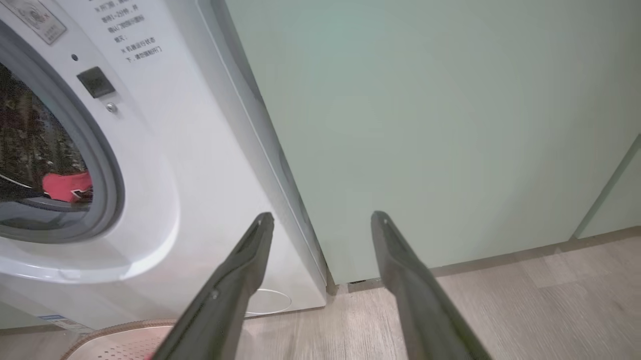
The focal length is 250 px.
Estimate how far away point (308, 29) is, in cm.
19.1
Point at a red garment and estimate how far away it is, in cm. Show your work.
Position in the image: (63, 186)
Endpoints: (67, 175), (67, 201)
Apparent span = 201 - 175 = 26 px
Actual span: about 4.2 cm
Distance from the camera = focal length * actual span / apparent span = 250 * 4.2 / 26 = 40.4 cm
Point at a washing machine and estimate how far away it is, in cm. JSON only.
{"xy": [134, 113], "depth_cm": 23.0}
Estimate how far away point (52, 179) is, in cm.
37.1
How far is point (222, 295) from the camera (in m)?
0.069
